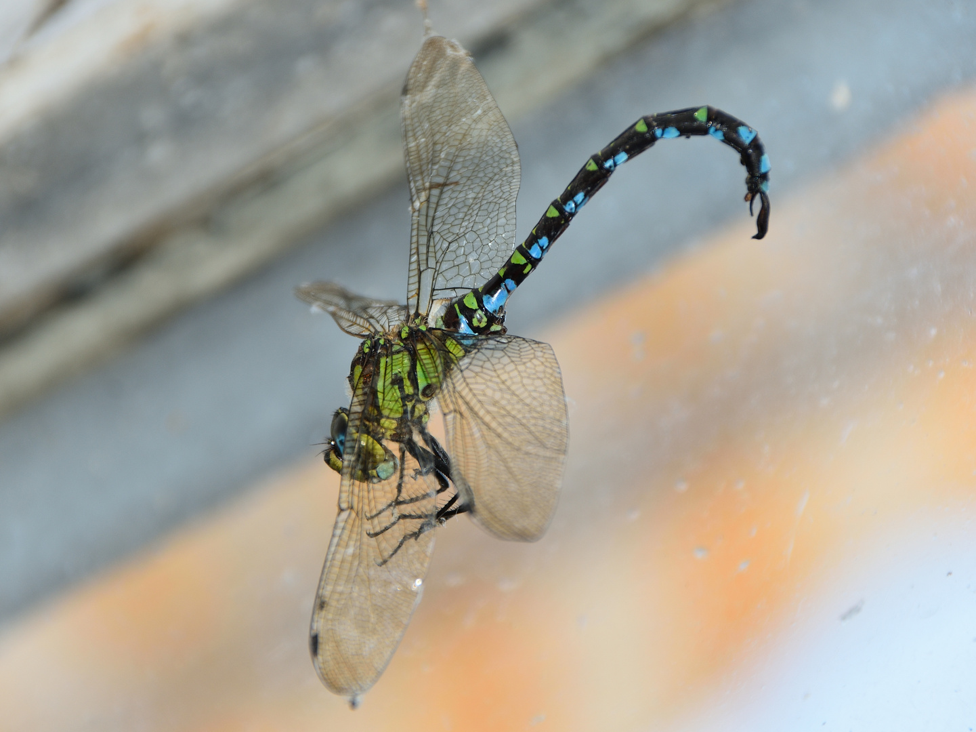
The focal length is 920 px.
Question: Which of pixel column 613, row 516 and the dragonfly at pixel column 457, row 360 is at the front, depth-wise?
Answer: the dragonfly at pixel column 457, row 360

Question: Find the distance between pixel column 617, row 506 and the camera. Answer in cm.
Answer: around 14.6 centimetres

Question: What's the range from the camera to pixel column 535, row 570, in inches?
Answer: around 5.7 inches

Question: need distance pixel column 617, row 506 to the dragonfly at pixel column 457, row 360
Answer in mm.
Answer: around 53 millimetres

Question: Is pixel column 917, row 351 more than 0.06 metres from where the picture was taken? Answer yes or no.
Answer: yes

